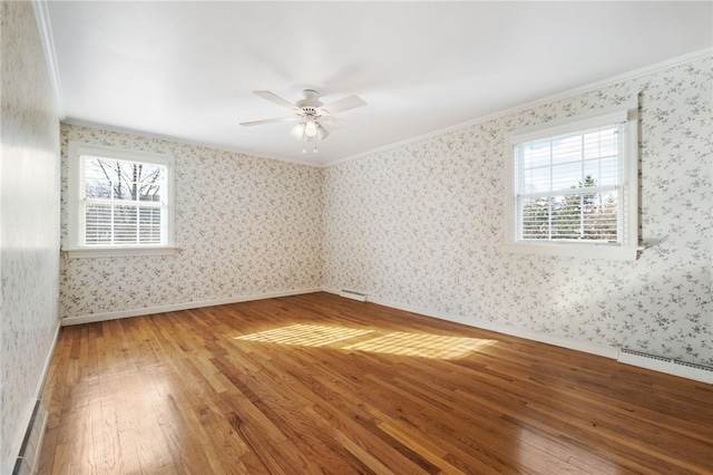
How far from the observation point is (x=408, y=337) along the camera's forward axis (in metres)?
3.46

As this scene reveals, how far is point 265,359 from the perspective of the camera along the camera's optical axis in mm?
2812

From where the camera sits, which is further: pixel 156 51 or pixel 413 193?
pixel 413 193

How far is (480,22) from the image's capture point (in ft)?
6.83

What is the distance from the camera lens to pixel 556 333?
320 centimetres

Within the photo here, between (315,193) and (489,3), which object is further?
(315,193)

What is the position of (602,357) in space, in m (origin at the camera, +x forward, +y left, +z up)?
(2.88, -2.22, -1.08)

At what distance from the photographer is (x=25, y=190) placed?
171 centimetres

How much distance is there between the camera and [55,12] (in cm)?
200

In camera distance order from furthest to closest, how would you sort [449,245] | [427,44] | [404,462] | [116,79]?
[449,245] > [116,79] > [427,44] > [404,462]

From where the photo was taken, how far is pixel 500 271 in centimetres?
361

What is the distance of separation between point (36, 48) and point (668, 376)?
5.03 meters

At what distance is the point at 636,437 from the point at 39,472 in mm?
3022

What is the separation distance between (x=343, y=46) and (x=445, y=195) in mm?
2375

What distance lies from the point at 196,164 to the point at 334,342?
3.43m

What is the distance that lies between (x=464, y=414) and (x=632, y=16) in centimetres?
274

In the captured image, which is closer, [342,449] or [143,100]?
[342,449]

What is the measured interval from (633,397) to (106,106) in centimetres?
538

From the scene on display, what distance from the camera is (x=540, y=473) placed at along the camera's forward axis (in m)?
1.49

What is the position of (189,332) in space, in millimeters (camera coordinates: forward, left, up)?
(3562, 1866, -1067)

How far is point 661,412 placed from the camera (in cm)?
200

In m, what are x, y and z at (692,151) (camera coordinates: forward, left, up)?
(2.50, -2.64, 0.68)

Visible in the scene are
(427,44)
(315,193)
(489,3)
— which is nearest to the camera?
(489,3)
